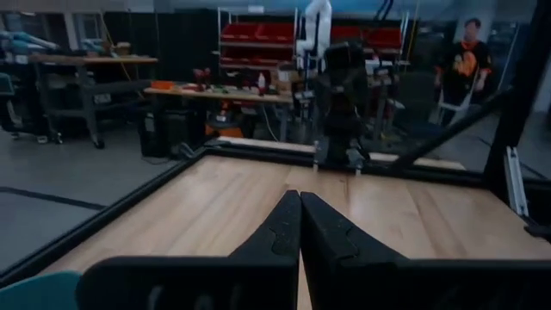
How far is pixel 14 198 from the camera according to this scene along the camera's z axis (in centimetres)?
215.0

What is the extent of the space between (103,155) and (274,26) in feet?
8.732

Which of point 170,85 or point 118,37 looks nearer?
point 170,85

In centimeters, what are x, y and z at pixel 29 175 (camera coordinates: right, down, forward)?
(-227.4, 16.0, 253.2)

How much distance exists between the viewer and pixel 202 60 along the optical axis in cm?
384.0

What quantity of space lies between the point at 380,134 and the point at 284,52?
5.558ft

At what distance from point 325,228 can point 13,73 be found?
173.04 inches

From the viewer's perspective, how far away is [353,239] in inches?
2.64

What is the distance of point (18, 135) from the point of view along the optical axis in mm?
3418

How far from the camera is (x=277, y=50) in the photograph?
3.785 metres

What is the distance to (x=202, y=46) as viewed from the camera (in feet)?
12.581

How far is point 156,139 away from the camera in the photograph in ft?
9.866

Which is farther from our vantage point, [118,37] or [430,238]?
[118,37]

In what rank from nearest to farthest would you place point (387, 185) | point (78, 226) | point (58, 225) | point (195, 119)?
point (78, 226) < point (387, 185) < point (58, 225) < point (195, 119)

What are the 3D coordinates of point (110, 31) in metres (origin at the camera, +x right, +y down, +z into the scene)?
(-2.396, -1.815, 3.965)

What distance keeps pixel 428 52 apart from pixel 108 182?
4361mm

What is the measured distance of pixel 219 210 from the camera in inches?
20.31
